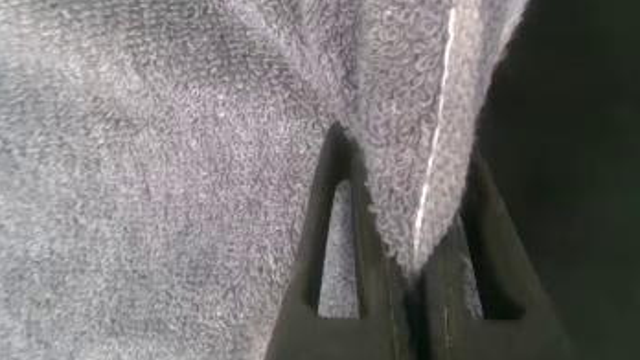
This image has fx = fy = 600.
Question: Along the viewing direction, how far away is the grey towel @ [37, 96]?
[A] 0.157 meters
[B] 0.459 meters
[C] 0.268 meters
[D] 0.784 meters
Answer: A

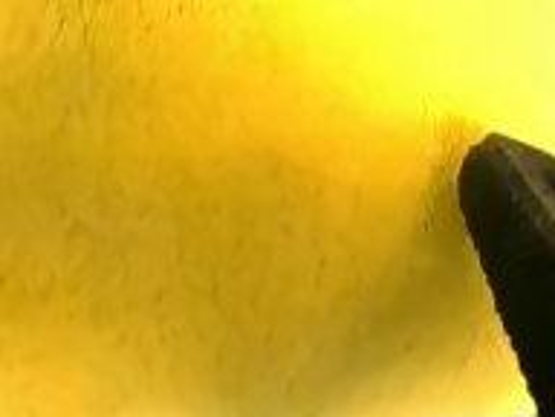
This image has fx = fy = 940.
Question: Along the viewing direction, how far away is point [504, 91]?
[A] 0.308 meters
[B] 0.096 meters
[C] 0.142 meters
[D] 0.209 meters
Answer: C

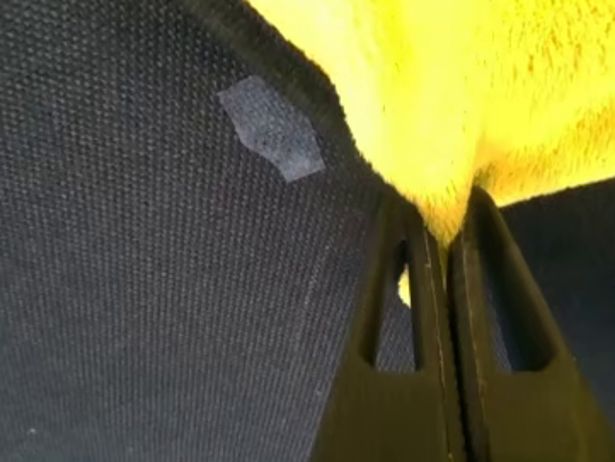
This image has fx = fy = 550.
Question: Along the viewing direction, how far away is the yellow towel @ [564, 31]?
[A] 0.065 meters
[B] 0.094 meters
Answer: B

